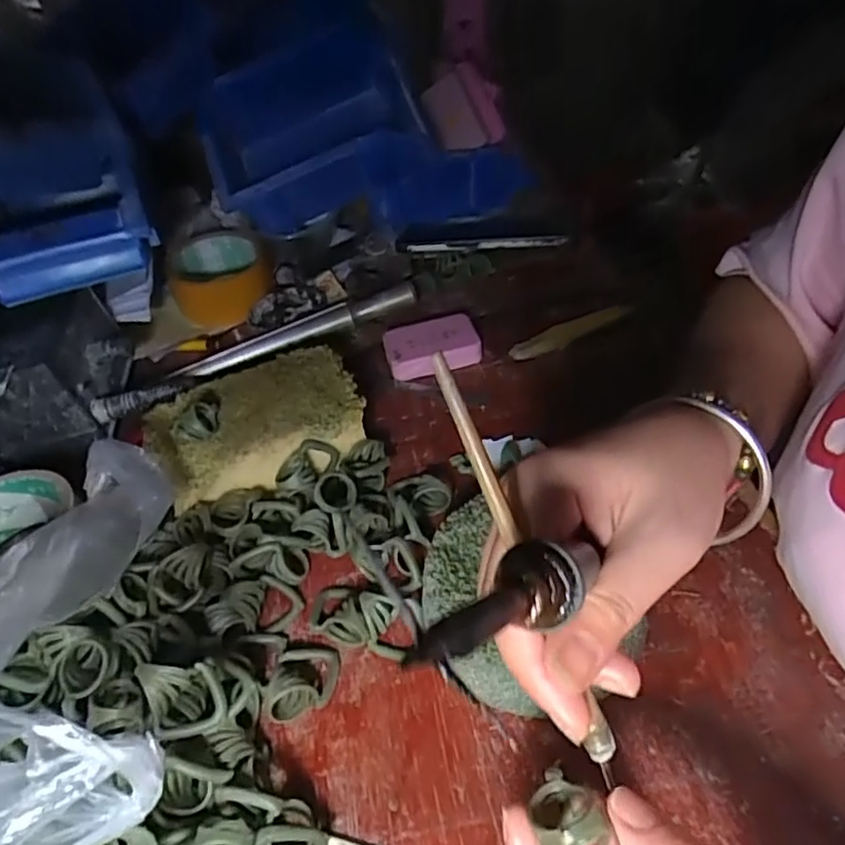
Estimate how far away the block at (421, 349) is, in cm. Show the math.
Endpoints: (386, 360), (480, 337)
Actual span ≈ 7.4 cm
Span in the image = √((480 − 386)² + (360 − 337)²) = 97 px
Focal length ≈ 620 px
Distance from the camera = focal length × actual span / span in the image = 620 × 7.4 / 97 = 47.3 cm
